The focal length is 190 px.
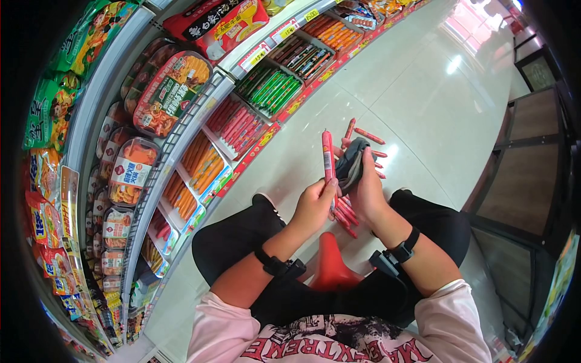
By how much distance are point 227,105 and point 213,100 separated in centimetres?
38.1

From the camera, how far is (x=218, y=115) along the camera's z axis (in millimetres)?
727

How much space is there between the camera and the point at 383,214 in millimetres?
307

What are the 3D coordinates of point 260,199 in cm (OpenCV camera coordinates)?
(-20.1, 5.7, 89.0)

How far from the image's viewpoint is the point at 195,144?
713 millimetres

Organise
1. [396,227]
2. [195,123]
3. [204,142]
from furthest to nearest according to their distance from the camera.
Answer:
[204,142] > [195,123] > [396,227]

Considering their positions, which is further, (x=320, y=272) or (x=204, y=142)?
(x=204, y=142)

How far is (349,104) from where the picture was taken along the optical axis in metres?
0.846

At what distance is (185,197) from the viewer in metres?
0.759

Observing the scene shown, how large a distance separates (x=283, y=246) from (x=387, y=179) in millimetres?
716

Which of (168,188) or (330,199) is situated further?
(168,188)

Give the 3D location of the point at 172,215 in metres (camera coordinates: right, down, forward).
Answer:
(-0.639, 0.138, 0.750)

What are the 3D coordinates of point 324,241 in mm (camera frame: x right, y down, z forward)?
(106, 249, 833)

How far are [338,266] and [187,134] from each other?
0.669 m

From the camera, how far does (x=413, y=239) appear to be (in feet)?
0.961

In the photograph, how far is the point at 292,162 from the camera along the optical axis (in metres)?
0.902

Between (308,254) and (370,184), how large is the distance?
0.702m

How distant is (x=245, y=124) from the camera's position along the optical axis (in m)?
0.707

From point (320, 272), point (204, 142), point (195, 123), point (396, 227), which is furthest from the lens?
point (204, 142)

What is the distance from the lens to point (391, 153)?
0.851 metres

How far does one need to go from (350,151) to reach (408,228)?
19.1 centimetres

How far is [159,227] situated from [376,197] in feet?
3.516

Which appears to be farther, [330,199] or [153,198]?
[153,198]
